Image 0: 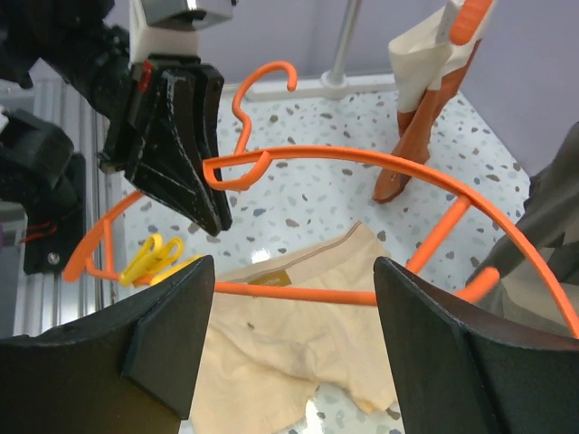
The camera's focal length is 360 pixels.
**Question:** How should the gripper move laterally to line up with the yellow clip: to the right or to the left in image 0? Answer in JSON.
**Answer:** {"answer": "left"}

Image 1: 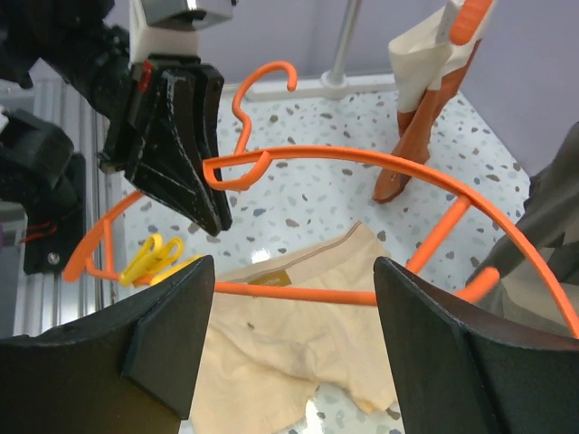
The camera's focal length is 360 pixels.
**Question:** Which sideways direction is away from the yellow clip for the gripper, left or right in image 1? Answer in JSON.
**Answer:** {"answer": "right"}

